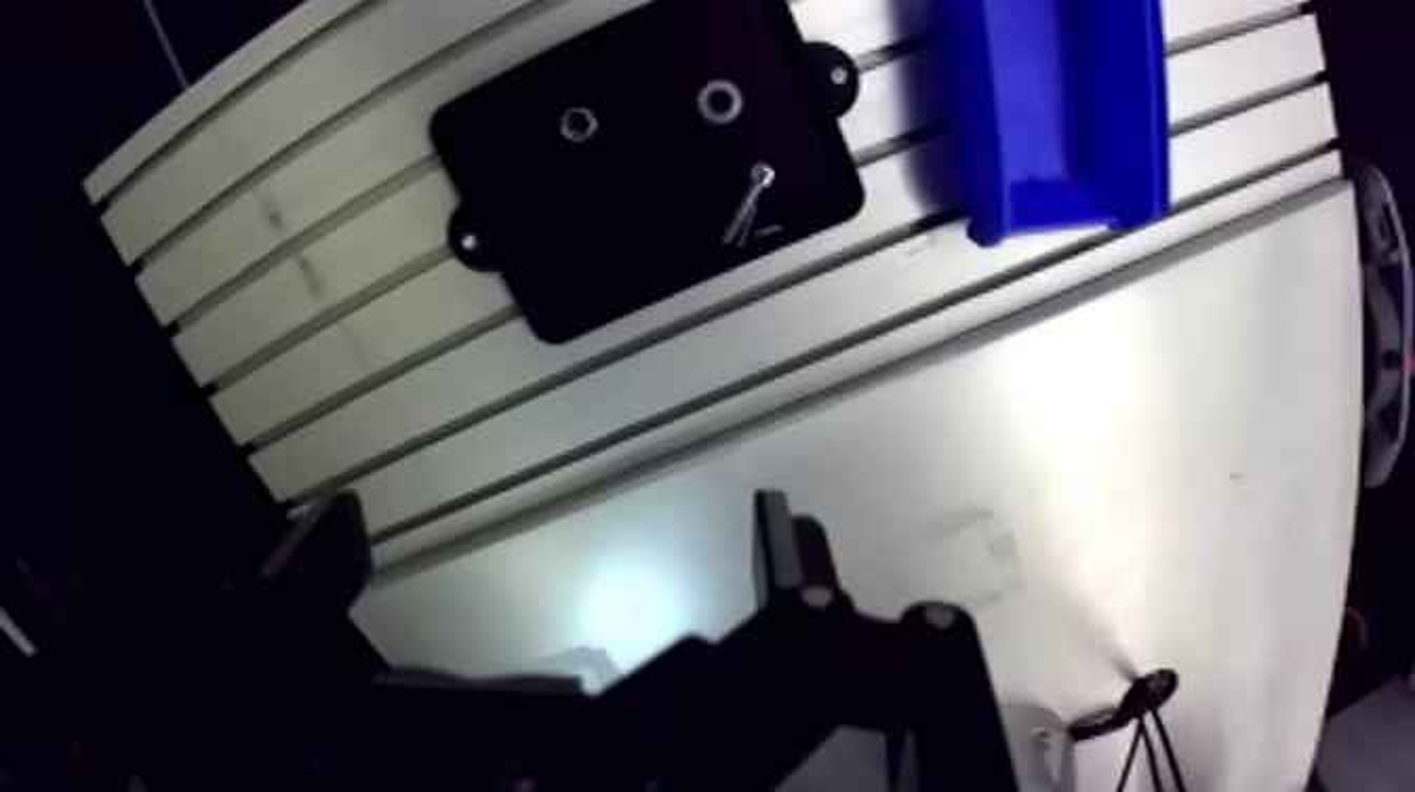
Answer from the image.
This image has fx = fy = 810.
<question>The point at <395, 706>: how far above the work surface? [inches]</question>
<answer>14.7 inches</answer>
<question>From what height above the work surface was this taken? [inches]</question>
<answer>17.4 inches</answer>
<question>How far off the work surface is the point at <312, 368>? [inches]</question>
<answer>0.0 inches</answer>
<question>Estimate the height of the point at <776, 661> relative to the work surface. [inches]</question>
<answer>14.2 inches</answer>
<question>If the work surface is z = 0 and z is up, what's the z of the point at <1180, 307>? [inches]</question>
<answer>0.0 inches</answer>
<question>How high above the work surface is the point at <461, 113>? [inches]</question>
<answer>0.7 inches</answer>
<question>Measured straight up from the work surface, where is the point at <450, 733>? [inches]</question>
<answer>14.8 inches</answer>
